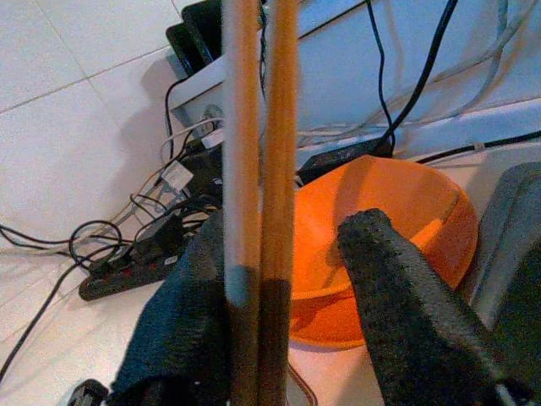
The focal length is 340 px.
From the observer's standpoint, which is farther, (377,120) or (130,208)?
(130,208)

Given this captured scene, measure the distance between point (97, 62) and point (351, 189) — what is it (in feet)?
2.06

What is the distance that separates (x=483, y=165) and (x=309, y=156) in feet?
0.89

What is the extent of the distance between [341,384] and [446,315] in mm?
196

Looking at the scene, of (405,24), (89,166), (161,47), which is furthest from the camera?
(161,47)

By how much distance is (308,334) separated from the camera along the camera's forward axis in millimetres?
263

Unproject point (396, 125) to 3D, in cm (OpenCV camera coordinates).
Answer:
(14.1, -9.0, 38.0)

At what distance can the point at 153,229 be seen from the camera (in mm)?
501

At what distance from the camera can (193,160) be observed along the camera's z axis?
638 millimetres

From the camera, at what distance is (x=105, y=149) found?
708 mm

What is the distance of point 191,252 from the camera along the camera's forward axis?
75 mm

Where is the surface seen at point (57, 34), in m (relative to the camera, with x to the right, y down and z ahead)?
(-0.418, -0.338, 0.655)

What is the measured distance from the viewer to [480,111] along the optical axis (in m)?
0.38

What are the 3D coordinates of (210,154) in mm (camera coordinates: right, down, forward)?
(-110, -93, 616)

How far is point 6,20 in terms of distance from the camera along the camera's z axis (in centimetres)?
60.3

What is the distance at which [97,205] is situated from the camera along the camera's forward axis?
0.69 meters

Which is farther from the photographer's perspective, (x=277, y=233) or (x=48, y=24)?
(x=48, y=24)

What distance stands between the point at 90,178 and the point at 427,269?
73.8 centimetres

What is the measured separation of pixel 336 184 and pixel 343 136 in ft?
0.52

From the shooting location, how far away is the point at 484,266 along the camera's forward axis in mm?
251

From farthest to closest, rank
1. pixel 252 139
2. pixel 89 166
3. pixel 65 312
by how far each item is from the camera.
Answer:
pixel 89 166
pixel 65 312
pixel 252 139

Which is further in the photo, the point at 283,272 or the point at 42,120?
the point at 42,120

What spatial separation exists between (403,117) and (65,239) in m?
0.64
